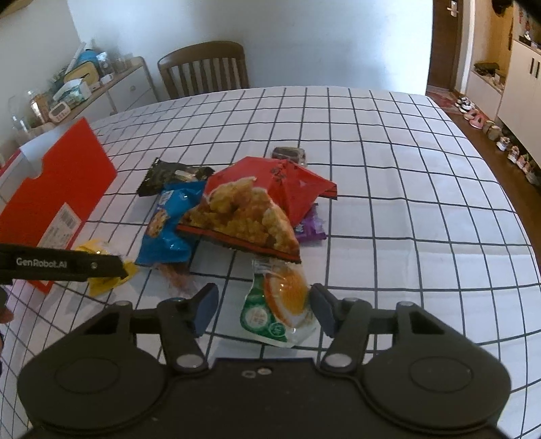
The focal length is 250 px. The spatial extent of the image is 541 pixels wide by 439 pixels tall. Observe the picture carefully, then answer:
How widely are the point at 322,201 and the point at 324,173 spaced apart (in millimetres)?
41

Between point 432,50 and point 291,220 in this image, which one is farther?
point 432,50

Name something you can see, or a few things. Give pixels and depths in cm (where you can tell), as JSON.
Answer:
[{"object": "cluttered sideboard", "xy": [78, 91], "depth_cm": 62.3}, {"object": "purple packet", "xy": [311, 230], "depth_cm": 20.4}, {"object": "red chip bag", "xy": [257, 209], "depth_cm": 15.5}, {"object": "dark round snack", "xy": [289, 154]}, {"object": "wooden chair", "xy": [205, 69], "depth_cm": 91.3}]

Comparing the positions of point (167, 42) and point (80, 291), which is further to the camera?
point (167, 42)

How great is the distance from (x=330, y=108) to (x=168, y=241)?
0.30 m

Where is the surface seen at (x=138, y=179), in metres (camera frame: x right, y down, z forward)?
(-0.168, -0.067, 0.301)

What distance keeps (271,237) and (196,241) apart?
92 mm

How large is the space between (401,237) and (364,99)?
272mm

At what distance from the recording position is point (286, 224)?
152 mm

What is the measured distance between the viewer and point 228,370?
2.10 inches

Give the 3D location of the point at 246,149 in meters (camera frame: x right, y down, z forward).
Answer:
(-0.022, -0.099, 0.299)

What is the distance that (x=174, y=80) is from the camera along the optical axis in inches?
38.07

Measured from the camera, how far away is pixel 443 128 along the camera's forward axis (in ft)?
0.93

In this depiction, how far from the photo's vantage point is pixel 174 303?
0.293ft

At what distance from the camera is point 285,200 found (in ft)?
0.57

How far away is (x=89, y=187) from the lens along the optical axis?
270mm

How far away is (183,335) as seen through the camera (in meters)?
0.07

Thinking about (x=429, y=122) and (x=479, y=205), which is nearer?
(x=479, y=205)
